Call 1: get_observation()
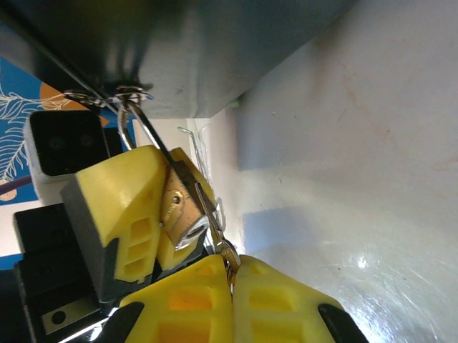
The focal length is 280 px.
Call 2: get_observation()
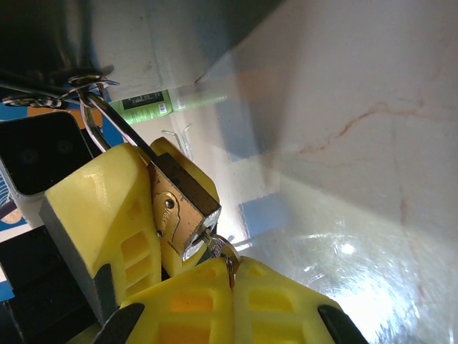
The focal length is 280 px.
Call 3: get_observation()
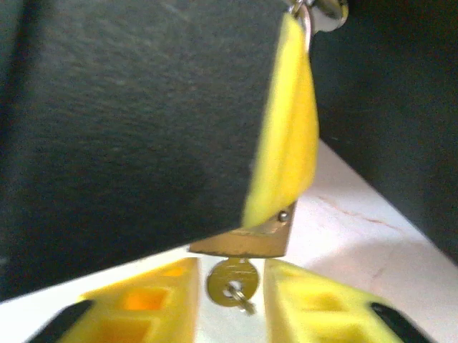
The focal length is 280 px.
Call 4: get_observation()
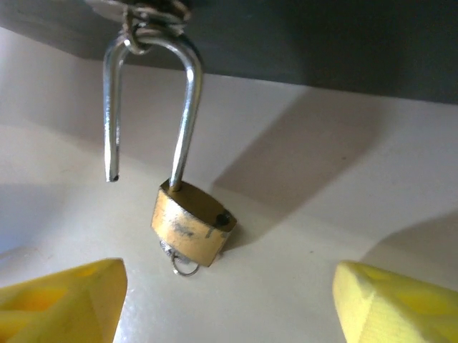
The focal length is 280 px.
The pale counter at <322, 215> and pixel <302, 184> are 13 mm apart.
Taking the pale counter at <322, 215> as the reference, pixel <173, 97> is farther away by 32 mm.
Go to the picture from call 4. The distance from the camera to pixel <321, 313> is 97 mm.
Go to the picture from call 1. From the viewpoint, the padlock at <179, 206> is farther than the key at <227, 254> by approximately 20 mm.
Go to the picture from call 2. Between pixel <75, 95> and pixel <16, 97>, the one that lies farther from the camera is pixel <75, 95>.
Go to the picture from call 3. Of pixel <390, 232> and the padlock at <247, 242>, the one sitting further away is pixel <390, 232>.
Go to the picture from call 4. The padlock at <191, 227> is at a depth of 98 mm.
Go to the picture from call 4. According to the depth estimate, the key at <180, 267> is 127 mm from the camera.
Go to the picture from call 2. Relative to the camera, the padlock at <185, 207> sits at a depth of 91 mm.
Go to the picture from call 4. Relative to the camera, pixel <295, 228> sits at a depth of 102 mm.
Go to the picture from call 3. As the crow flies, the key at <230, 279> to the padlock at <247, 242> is 17 mm.
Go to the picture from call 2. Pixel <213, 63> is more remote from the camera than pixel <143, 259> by 51 mm.
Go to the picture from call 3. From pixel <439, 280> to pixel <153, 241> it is 120 mm.
